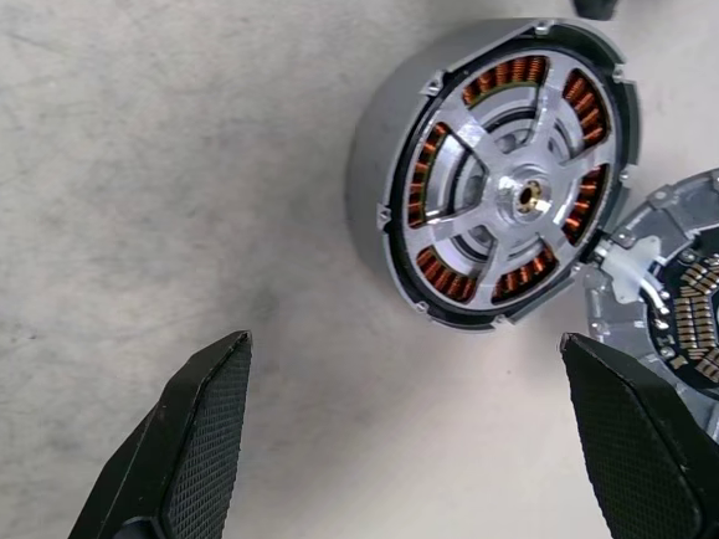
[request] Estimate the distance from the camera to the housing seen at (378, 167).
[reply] 0.12 m
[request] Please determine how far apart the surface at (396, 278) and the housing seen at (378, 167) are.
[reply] 0.03 m
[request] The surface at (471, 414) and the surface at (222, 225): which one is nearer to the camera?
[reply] The surface at (222, 225)
